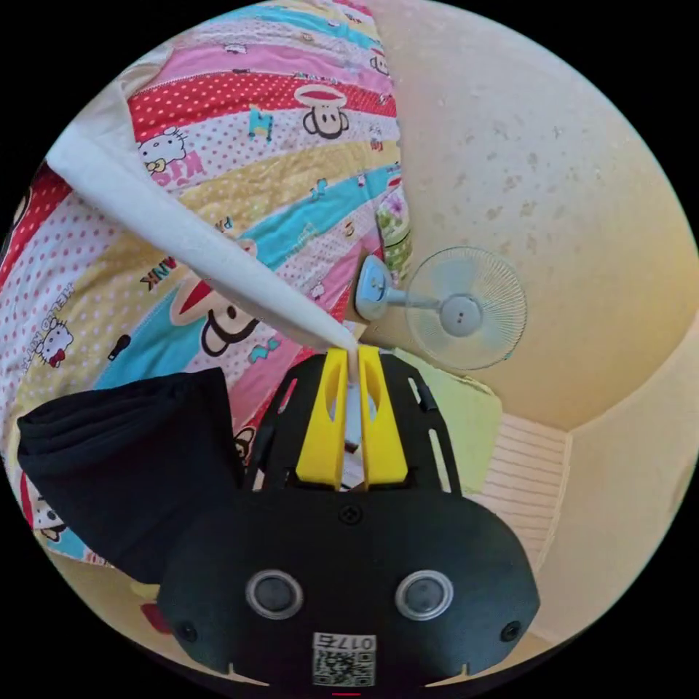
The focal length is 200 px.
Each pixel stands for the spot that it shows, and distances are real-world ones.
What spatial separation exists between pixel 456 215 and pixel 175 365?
0.961 metres

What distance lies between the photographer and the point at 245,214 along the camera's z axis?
23.1cm

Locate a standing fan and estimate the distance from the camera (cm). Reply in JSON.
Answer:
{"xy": [465, 306], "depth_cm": 51.6}

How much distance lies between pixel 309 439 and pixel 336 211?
49.6 cm

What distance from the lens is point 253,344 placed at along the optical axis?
328 mm

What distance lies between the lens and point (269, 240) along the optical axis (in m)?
0.293

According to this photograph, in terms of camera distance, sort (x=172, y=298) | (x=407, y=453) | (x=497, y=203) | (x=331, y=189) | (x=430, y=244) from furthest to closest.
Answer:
1. (x=430, y=244)
2. (x=497, y=203)
3. (x=331, y=189)
4. (x=172, y=298)
5. (x=407, y=453)

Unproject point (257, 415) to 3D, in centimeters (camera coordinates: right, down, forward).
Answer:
(-18.6, 11.7, 37.8)

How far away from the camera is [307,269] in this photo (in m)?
0.398

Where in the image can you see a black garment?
(123,465)

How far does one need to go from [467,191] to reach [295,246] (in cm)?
69.9

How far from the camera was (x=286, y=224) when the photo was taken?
30.7 centimetres

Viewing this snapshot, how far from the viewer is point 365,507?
0.151ft

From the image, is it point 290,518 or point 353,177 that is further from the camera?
point 353,177

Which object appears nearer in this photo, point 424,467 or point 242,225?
point 424,467

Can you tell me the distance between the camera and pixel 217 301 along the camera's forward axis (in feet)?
0.802

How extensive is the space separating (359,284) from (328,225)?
231mm

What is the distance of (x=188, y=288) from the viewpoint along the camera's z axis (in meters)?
0.198

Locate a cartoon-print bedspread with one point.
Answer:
(290, 161)

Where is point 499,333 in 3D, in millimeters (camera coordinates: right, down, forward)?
(426, -66, 490)
